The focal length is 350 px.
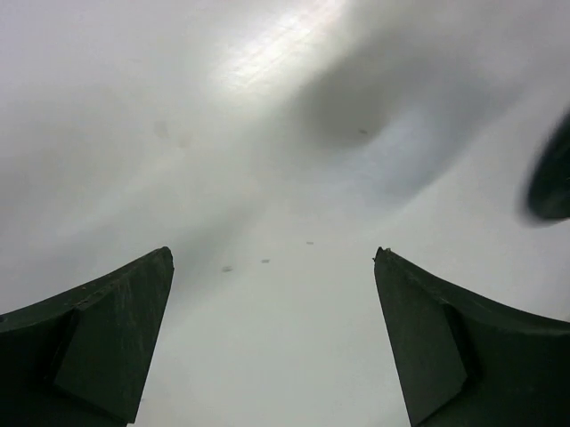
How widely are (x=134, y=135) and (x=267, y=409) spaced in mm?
278

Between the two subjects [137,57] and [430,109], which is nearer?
[137,57]

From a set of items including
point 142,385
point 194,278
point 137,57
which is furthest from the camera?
point 194,278

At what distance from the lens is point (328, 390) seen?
356 millimetres

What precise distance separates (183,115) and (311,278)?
0.557ft

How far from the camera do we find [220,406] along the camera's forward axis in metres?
0.320

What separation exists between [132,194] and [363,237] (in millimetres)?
192

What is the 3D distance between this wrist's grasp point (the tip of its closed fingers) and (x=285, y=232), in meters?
0.137

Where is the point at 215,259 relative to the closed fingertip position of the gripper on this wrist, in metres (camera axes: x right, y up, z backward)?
(-0.050, -0.017, -0.125)

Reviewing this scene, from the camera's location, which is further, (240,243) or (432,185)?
(432,185)

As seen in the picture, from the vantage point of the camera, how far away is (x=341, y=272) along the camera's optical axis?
12.43 inches

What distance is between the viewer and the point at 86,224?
0.236 m

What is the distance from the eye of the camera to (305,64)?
0.250 meters

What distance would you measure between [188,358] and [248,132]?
0.193m

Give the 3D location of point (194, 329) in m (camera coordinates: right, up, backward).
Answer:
(-0.077, -0.095, -0.287)

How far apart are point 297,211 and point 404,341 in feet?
0.587

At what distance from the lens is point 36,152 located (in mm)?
214

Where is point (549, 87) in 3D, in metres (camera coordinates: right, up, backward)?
(0.247, 0.119, -0.326)

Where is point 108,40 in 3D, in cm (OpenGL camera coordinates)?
(-10.9, 10.5, -20.9)

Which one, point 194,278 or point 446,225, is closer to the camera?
point 194,278

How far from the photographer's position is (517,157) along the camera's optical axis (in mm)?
340

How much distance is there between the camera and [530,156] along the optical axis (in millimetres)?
344

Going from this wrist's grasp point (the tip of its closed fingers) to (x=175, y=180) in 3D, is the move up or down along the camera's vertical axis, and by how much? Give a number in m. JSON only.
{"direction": "up", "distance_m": 0.042}

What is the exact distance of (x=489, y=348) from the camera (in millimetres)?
66

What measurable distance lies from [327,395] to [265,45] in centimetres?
33.0

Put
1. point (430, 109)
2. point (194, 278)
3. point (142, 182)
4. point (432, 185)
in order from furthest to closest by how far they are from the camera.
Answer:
point (432, 185) > point (430, 109) > point (194, 278) > point (142, 182)

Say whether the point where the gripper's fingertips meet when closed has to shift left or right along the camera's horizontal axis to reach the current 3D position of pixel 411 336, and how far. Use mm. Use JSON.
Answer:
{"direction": "right", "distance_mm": 45}
